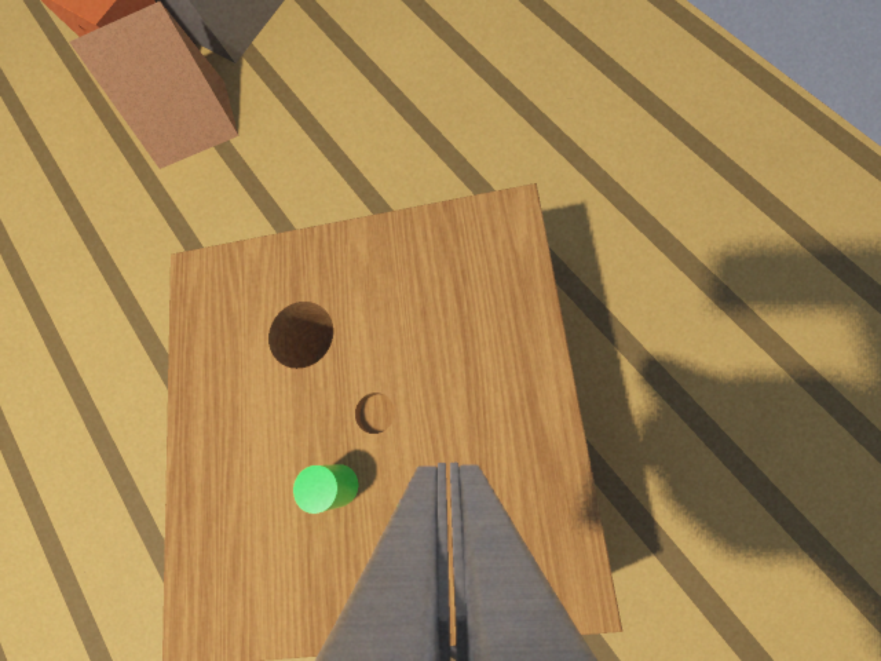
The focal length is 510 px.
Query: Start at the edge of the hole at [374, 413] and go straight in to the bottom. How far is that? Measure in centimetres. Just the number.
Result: 0.6
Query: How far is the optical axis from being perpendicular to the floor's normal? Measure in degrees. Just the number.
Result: 73
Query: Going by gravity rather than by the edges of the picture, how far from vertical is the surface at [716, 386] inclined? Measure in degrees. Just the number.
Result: 90
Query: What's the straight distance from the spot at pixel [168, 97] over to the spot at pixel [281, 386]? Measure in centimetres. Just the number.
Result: 22.9
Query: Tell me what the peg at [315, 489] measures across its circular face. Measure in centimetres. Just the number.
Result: 1.6
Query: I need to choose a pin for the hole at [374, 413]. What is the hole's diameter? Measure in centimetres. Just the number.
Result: 1.6
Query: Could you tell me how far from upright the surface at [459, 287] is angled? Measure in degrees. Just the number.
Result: 90
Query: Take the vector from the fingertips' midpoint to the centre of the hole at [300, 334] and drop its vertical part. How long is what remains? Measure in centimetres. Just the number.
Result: 9.7
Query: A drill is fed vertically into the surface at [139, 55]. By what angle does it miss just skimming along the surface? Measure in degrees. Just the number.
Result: 36
